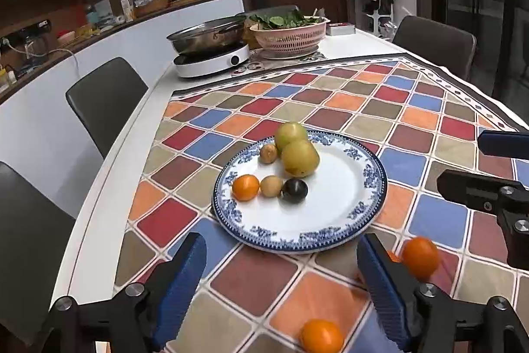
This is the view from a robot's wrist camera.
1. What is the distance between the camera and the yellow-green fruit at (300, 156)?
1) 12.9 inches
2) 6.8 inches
1)
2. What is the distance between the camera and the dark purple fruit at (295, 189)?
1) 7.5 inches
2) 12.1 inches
2)
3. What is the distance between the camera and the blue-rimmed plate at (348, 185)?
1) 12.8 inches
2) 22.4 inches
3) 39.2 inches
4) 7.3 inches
1)
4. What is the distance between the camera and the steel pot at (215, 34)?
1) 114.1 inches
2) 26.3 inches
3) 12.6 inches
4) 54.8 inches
2)
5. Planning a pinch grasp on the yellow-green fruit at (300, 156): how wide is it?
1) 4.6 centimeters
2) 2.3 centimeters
1)
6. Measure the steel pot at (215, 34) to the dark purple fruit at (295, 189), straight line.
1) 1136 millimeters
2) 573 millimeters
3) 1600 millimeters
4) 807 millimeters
2)
